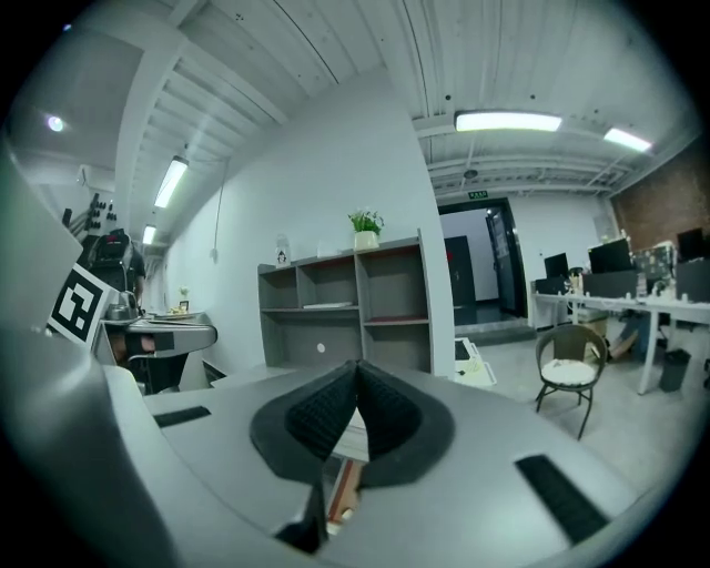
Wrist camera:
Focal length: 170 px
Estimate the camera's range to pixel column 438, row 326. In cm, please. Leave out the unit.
61.2
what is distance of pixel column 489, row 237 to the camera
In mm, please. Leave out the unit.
2875
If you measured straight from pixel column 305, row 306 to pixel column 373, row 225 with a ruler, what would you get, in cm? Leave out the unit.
44.8
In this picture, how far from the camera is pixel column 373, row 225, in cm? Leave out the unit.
61.5
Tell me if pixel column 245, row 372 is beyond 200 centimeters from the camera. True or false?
false
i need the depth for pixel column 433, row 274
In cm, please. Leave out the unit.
63.2
